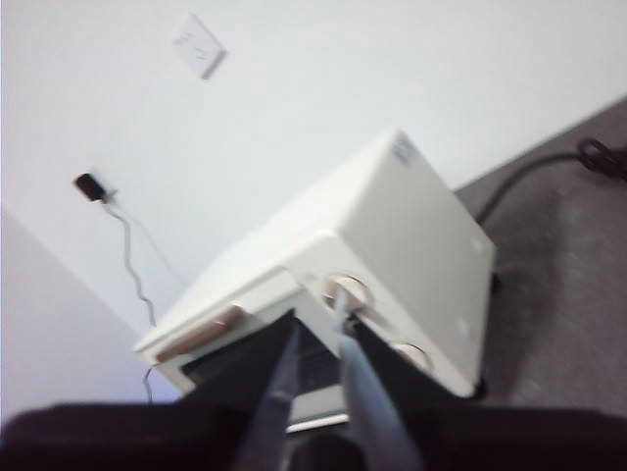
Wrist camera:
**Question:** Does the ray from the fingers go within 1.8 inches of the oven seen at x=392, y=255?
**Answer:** Nope.

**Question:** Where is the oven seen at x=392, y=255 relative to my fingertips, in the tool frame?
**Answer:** Right by 2.3 inches; down by 2.8 inches; forward by 8.2 inches.

